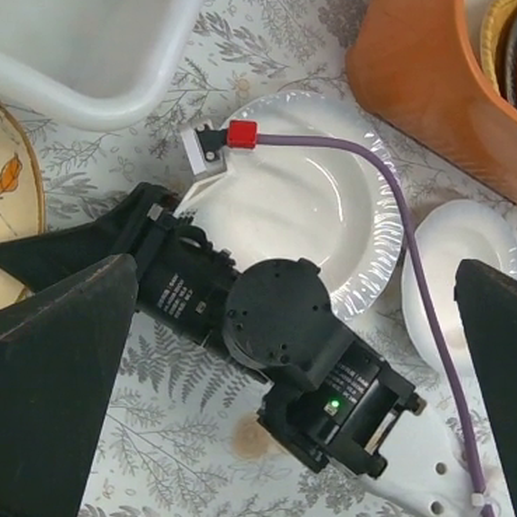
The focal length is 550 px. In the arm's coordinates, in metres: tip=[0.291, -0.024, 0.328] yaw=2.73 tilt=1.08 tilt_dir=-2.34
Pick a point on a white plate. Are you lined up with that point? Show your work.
White plate: pixel (318, 205)
Where the gripper would land, going straight down: (75, 257)
Offset right in the image: about 0.208 m
Offset up in the image: about 0.048 m
Image right, in the arm's axes = (cos(yaw), sin(yaw)) = (cos(2.73), sin(2.73)) = (-0.916, 0.400)
Image up, in the arm's axes = (-sin(yaw), cos(yaw)) = (-0.400, -0.916)
Move = offset right * image right + offset up * image up = 0.208 * (-0.916, 0.400) + 0.048 * (-0.400, -0.916) = (-0.210, 0.039) m
Target = tip + move = (0.291, -0.024) + (-0.210, 0.039) = (0.081, 0.015) m
Distance to move = sqrt((-0.210)^2 + 0.039^2) = 0.214 m
Lined up (within 0.02 m)? 0.214 >= 0.02, so no
